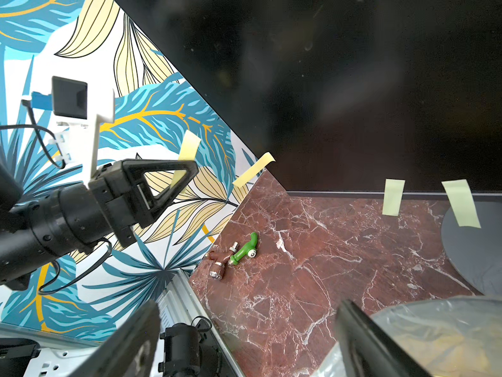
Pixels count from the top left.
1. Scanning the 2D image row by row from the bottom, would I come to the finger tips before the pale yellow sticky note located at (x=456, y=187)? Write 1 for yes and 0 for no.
1.
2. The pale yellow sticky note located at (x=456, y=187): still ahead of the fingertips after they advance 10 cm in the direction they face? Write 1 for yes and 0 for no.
1
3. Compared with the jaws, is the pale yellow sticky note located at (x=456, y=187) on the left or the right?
Right, I think.
